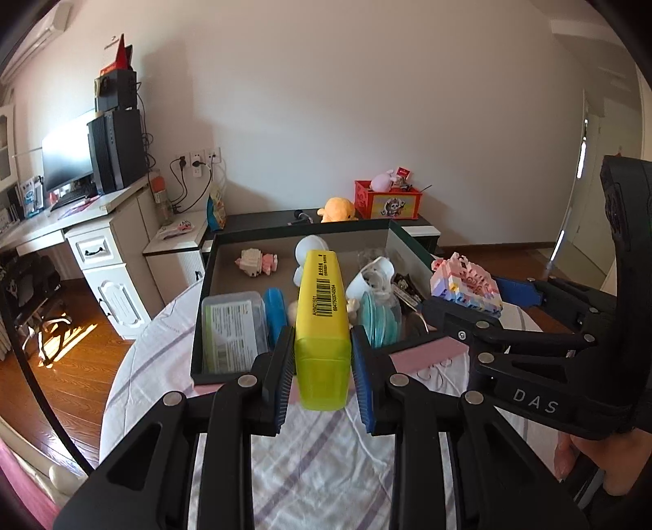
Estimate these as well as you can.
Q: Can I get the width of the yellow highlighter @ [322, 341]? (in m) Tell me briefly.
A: 0.024 metres, roughly.
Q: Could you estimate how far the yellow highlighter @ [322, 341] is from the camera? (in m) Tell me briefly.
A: Close to 0.104 metres.
